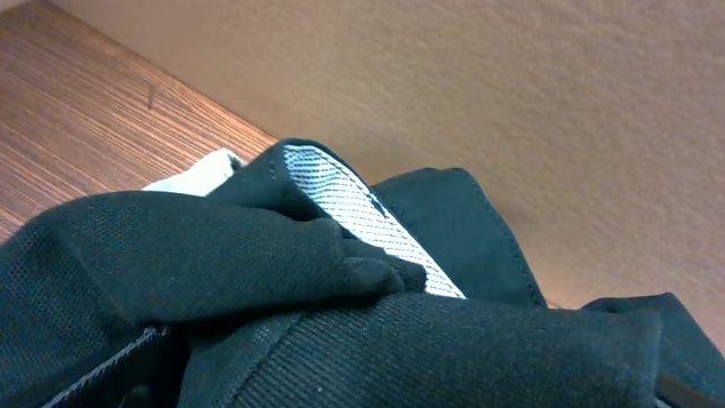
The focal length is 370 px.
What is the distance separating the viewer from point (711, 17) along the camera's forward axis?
9.9cm

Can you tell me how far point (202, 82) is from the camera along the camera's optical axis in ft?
0.842

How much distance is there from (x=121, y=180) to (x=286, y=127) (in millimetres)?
104

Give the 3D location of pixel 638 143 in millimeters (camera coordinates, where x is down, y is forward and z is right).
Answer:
(-22, 131, 99)

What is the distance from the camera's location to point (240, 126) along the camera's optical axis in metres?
0.259

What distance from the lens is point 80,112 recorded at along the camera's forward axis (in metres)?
0.243

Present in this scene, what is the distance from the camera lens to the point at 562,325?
62 mm

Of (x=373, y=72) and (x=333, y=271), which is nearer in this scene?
(x=333, y=271)

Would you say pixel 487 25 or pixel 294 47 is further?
pixel 294 47

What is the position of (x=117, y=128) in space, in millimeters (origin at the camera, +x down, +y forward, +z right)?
(-49, 241, -160)

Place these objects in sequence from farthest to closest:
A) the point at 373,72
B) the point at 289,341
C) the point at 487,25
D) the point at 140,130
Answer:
the point at 140,130 > the point at 373,72 > the point at 487,25 > the point at 289,341

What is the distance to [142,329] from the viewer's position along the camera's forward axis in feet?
0.227

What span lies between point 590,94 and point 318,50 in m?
0.121

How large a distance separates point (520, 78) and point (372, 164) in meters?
0.103

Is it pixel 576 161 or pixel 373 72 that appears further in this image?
pixel 373 72

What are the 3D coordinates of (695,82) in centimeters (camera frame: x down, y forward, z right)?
(-3.6, 11.0, 10.0)

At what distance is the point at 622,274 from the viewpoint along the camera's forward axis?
0.588 ft

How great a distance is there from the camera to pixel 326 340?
0.205ft

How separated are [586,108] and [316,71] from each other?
12.6 centimetres

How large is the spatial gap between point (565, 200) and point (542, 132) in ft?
0.123

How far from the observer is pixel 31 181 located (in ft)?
0.694

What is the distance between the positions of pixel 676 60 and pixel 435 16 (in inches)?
3.04

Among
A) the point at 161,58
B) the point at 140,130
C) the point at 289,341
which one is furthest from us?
the point at 161,58
